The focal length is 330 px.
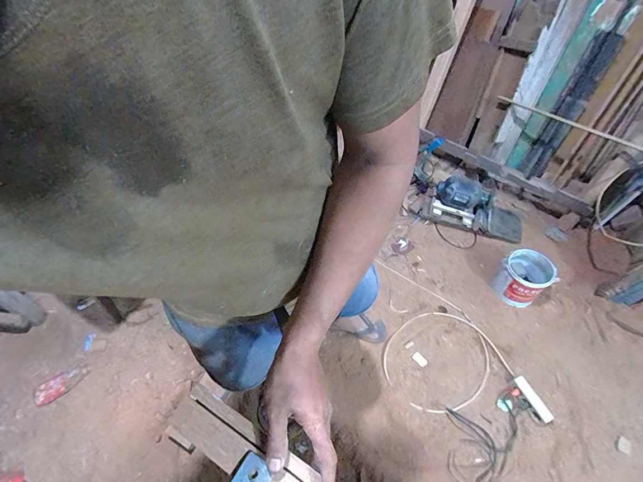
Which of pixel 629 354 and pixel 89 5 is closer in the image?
pixel 89 5

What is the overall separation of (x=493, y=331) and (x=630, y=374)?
1.686 ft

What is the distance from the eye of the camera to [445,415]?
3.896 ft

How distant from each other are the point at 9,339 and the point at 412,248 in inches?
72.63

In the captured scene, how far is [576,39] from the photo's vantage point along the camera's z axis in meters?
1.66

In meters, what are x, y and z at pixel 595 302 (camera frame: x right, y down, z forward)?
(1.208, 0.272, 1.469)

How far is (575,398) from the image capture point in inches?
49.29

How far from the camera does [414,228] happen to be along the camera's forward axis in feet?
5.76

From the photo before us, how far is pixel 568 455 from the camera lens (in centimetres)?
113.0

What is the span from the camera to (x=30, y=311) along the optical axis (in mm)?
1404

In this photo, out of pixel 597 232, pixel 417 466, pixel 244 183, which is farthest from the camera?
pixel 597 232

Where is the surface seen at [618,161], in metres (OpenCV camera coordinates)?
(1.384, -0.368, 1.554)

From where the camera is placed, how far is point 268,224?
0.31 metres

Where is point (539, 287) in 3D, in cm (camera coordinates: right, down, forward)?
(89.1, 19.1, 136.2)

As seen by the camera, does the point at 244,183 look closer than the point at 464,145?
Yes

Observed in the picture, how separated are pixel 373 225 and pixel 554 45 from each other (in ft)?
5.87

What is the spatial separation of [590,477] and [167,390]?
58.65 inches

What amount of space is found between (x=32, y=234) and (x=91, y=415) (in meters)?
1.37

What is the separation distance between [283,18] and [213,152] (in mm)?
87

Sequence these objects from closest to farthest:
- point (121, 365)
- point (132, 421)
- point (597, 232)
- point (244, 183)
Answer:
1. point (244, 183)
2. point (132, 421)
3. point (121, 365)
4. point (597, 232)

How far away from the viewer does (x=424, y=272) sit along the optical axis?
1595 mm

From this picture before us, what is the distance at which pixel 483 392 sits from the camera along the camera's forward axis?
1.24 meters

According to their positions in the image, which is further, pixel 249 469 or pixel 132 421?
pixel 132 421
